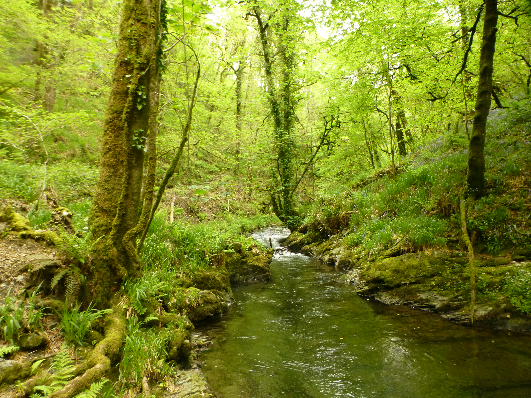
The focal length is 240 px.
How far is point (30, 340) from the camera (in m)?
2.40
